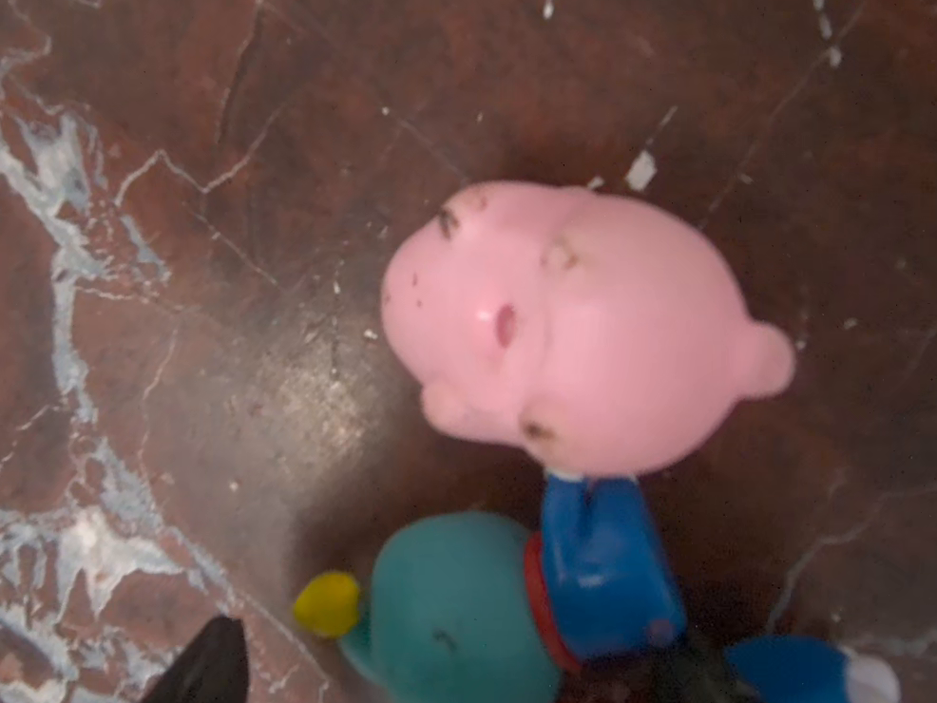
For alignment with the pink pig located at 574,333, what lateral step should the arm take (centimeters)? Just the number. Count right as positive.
+1.4
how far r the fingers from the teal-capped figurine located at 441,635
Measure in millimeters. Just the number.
14
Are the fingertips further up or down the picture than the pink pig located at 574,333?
down
